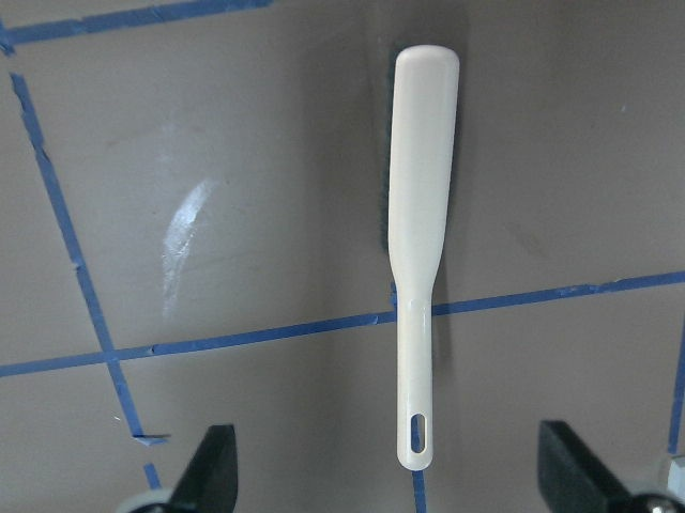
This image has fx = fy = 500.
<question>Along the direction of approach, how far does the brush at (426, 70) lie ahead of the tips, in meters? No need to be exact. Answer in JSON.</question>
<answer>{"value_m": 0.15}</answer>
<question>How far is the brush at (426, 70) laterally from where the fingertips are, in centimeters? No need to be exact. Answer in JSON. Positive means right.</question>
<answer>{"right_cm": 3}</answer>
